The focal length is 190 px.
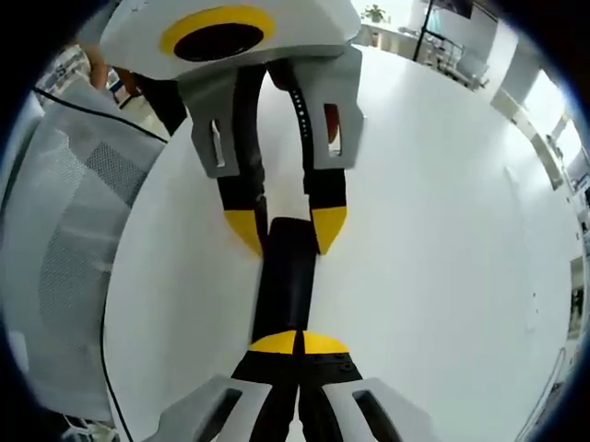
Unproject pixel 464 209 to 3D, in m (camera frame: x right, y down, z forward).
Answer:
(0.190, -0.030, 0.160)

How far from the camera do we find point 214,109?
0.077 metres

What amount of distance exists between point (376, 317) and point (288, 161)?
163mm

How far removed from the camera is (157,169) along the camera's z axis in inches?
7.74

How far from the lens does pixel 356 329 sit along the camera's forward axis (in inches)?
5.18

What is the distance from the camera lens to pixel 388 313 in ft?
0.438

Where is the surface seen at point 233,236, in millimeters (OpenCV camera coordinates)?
(-54, 0, 160)

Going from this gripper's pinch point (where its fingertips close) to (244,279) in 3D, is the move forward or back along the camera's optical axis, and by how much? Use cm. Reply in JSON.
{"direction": "forward", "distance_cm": 2.0}

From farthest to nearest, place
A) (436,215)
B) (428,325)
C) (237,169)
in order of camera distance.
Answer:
(436,215) → (428,325) → (237,169)

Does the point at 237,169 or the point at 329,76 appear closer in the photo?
the point at 329,76

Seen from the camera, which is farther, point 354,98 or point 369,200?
point 369,200

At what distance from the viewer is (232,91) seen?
2.80 inches

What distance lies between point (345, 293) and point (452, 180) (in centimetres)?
18.9

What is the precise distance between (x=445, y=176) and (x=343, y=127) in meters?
0.183

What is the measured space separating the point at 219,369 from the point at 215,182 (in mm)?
175

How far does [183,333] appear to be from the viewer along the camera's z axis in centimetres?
13.3

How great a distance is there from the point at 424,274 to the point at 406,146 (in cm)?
15.0

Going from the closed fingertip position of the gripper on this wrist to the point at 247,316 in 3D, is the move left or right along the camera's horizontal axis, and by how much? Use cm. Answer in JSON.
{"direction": "left", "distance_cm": 5.0}

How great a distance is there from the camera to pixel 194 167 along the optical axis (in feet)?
0.627

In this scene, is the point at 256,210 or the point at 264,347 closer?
the point at 264,347

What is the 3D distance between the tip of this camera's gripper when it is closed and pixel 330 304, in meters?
0.018

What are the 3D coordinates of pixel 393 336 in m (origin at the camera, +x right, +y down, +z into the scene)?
(0.077, 0.081, 0.127)

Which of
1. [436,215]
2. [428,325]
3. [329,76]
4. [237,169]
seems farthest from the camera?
[436,215]

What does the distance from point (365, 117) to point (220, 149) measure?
202mm

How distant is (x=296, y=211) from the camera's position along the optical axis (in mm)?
165

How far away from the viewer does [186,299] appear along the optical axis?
0.143 m

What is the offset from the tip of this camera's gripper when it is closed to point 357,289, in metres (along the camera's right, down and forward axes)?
(0.035, -0.014, 0.014)
